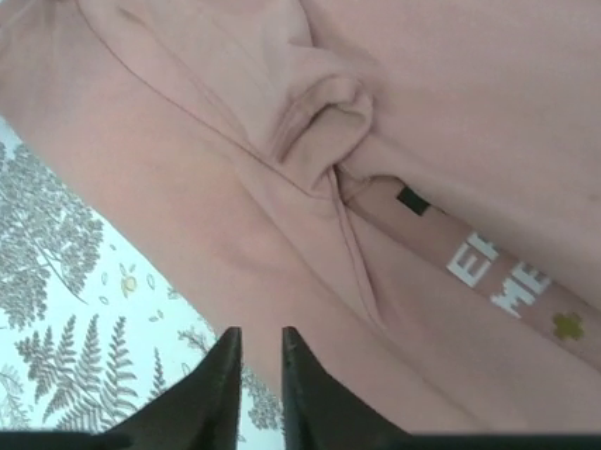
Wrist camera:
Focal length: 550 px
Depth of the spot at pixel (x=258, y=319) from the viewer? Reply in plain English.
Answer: I'd estimate 26.0 cm.
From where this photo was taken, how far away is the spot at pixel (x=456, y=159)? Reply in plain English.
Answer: I'd estimate 23.1 cm.
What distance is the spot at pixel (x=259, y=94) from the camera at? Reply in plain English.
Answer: Somewhere near 24.3 cm.
